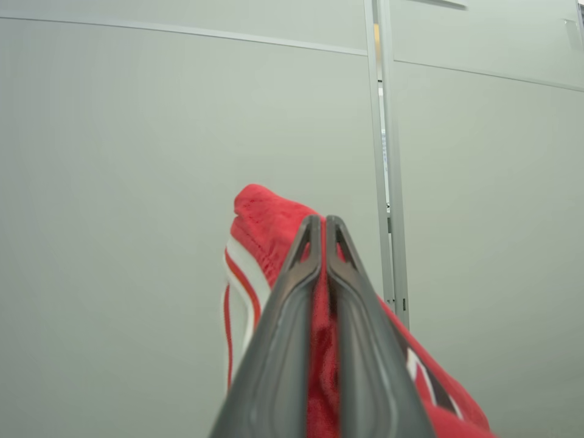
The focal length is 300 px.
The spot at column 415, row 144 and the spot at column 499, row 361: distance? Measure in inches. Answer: 29.7
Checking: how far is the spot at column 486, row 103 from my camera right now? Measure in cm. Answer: 96.0
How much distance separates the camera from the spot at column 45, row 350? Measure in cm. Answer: 64.5
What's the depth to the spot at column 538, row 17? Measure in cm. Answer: 103.6
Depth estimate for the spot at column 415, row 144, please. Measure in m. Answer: 0.893
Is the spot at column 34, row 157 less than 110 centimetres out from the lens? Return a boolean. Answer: true
